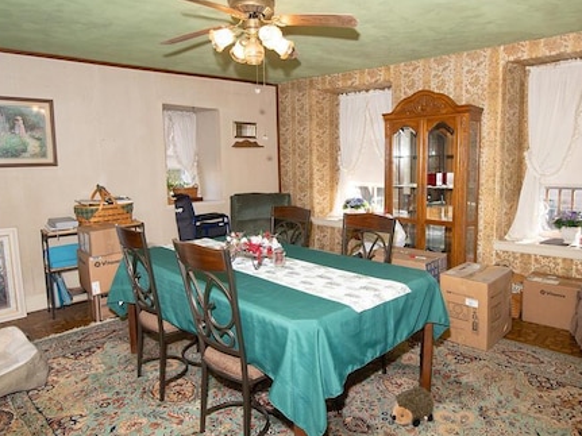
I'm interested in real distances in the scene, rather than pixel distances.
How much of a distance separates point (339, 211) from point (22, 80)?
368 centimetres

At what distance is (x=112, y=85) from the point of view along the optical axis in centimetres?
462

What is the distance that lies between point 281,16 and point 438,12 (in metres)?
1.37

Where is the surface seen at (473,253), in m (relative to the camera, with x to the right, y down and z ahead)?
(1.79, 0.34, 4.08)

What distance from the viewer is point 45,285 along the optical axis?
4.46 metres

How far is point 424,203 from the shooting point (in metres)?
4.21

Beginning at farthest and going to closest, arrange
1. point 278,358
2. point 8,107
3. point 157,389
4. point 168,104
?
point 168,104
point 8,107
point 157,389
point 278,358

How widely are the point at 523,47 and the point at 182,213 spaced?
3806mm

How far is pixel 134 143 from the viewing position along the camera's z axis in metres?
4.83

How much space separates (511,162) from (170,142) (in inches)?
172

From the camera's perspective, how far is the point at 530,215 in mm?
4067

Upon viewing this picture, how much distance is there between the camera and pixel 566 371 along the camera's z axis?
2.76m

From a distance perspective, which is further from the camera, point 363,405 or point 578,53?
point 578,53

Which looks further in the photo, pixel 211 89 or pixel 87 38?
pixel 211 89

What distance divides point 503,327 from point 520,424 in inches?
47.3

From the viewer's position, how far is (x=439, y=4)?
278 centimetres

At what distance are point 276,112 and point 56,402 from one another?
14.2 feet

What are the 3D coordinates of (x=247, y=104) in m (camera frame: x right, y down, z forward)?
(-0.55, -1.49, 5.68)

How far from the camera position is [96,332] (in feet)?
12.4

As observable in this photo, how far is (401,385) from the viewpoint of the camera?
2723mm

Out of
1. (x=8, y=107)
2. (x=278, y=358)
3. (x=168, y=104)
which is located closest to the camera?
(x=278, y=358)

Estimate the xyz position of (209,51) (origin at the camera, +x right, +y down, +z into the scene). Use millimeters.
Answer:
(-759, -1582, 4126)
